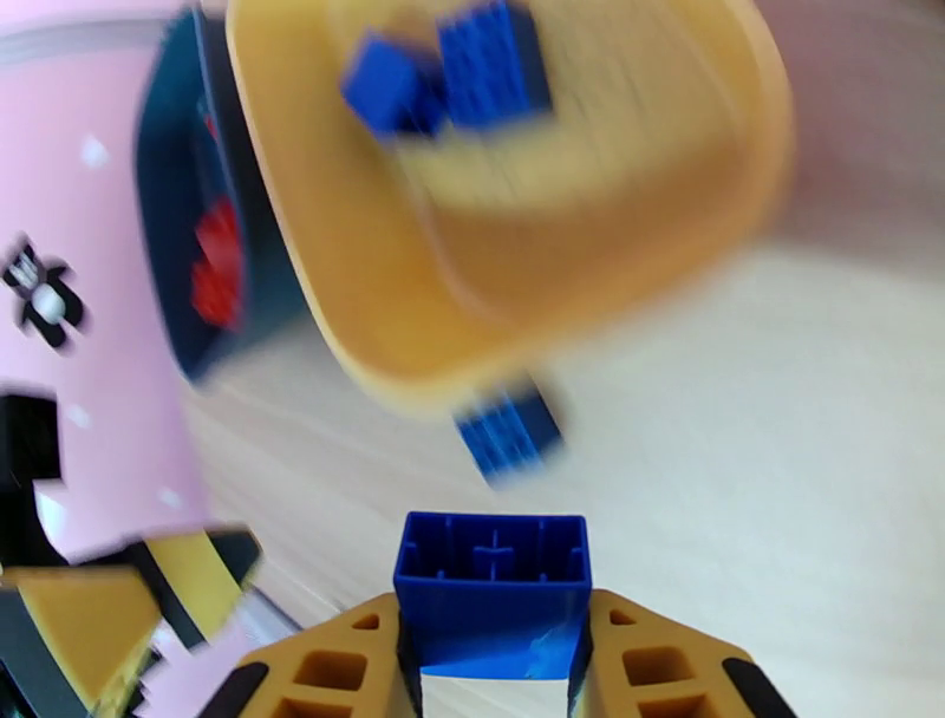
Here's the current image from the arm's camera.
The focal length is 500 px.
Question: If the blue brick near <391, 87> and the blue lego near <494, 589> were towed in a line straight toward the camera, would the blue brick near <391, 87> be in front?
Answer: no

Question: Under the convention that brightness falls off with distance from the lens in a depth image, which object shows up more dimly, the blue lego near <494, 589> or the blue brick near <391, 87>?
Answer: the blue brick

